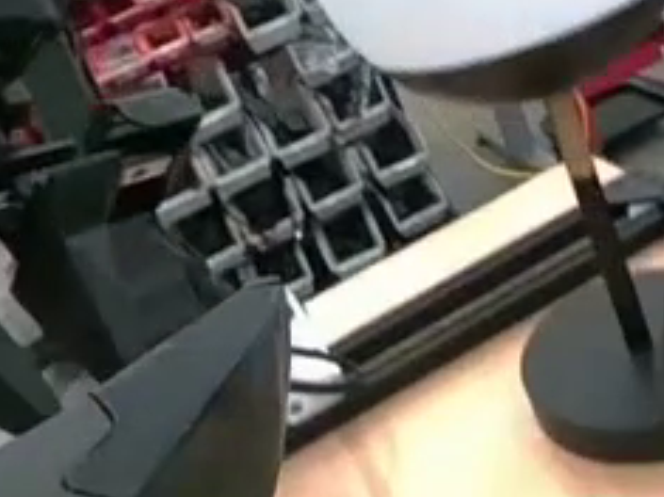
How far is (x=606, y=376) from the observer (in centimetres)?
54.2

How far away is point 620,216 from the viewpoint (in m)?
0.708

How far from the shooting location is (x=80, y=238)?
0.957 ft

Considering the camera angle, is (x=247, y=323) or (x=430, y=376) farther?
(x=430, y=376)

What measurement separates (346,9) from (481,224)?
0.400 m

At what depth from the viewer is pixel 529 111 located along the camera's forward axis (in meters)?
2.752

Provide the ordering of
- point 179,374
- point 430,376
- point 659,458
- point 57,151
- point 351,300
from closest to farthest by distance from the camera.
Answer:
point 179,374 → point 57,151 → point 659,458 → point 430,376 → point 351,300

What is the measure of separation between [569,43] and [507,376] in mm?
290

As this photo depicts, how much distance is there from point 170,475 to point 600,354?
0.526m

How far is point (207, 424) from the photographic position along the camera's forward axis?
2.95 inches

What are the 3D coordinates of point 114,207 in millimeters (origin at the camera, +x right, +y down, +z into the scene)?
(-72, -14, 310)

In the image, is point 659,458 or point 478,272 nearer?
point 659,458

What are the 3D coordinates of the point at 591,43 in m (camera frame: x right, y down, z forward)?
(0.118, -0.093, 0.402)

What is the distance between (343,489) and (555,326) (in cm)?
17.2

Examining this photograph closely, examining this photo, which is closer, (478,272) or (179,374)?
(179,374)

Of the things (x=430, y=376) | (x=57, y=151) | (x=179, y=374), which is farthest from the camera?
(x=430, y=376)

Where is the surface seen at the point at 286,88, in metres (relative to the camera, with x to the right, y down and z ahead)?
(-0.111, -0.403, 2.288)

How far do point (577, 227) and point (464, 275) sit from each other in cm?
9.7

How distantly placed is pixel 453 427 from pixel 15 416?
38.8 centimetres

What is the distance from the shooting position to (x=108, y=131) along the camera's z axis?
312 mm

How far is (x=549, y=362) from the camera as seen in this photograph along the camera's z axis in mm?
573

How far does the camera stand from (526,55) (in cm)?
39.9

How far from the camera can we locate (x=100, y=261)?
0.955ft
